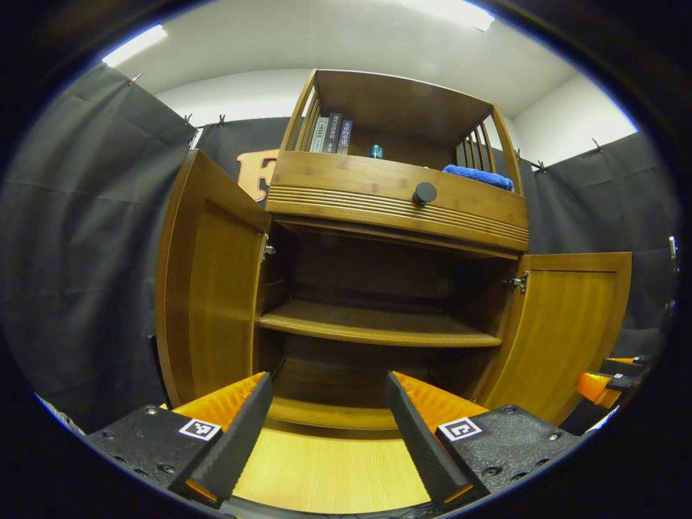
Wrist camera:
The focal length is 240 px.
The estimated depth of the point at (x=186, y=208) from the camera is 13.0 cm.
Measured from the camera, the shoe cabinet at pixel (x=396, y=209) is 39.2 cm away.
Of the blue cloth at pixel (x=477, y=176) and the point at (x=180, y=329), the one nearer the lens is the point at (x=180, y=329).
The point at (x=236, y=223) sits 24.4 cm from the camera.
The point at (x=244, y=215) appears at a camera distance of 26.0 cm.
